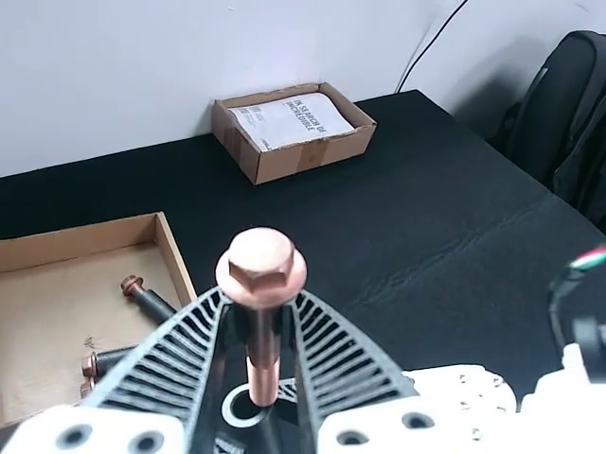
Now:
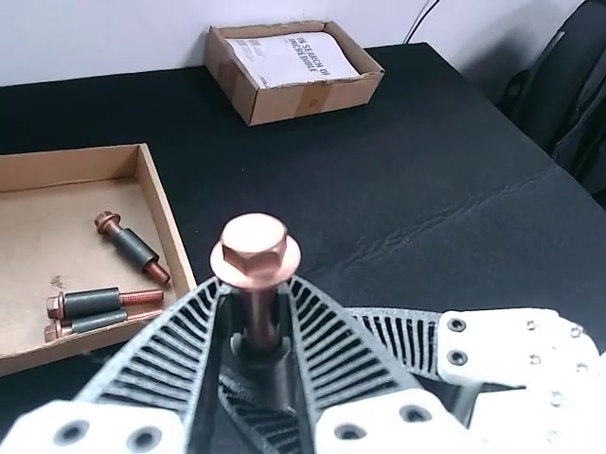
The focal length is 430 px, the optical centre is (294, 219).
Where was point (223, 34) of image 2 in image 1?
[227, 105]
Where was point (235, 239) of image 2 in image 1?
moved
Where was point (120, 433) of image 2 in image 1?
on the gripper
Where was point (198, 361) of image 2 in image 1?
on the gripper
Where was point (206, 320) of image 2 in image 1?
on the gripper
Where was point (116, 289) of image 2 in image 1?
hidden
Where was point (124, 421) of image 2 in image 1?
on the gripper
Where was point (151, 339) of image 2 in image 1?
on the gripper
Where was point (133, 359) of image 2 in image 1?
on the gripper
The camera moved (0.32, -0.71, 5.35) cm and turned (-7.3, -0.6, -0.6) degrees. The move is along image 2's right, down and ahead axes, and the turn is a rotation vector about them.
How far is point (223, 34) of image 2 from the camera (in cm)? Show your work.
Same point in image 1: (227, 105)
Lens distortion: small
Without the rotation = (227, 105) rotated by (7.3, 0.6, 0.6) degrees = (230, 43)
Parallax in y = 43 - 34 = 9 px, too small to triangulate
Estimated depth ≈ 55.2 cm
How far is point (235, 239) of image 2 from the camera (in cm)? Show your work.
Same point in image 1: it moved, so can't triangulate
Estimated depth ≈ 10.6 cm
